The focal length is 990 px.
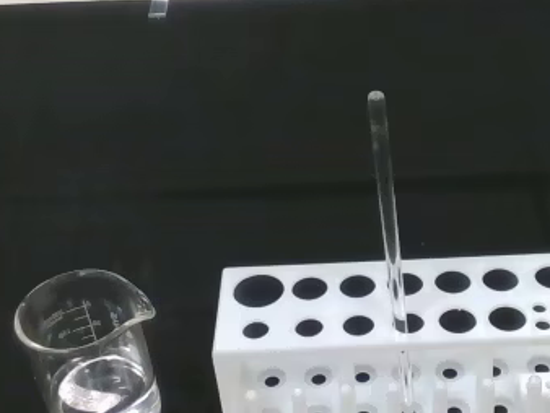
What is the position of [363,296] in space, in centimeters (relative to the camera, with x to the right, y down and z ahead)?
(5.2, 5.3, 58.0)

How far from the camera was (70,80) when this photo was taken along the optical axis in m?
0.969

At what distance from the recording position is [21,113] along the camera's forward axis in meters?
0.934

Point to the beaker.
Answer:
(88, 366)

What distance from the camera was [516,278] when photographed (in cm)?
58.5

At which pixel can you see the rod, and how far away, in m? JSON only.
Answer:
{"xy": [392, 251], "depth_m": 0.523}

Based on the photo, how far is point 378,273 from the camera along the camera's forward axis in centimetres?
59.5

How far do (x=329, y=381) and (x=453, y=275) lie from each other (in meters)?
0.100

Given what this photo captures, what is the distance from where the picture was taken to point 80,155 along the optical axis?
0.874 m

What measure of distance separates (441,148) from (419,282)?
26.4 cm

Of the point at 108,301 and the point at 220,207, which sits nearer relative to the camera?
the point at 108,301

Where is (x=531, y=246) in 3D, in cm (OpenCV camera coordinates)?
(19.1, 3.0, 72.9)

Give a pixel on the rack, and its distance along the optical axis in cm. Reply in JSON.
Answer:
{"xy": [410, 376], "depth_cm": 56.8}

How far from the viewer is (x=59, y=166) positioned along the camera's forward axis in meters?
0.864

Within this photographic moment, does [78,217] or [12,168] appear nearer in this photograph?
[78,217]

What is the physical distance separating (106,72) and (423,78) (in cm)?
30.3

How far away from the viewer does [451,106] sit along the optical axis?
88.0cm

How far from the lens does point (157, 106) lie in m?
0.921

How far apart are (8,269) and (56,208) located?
2.81 inches

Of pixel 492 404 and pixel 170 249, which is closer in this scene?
pixel 492 404
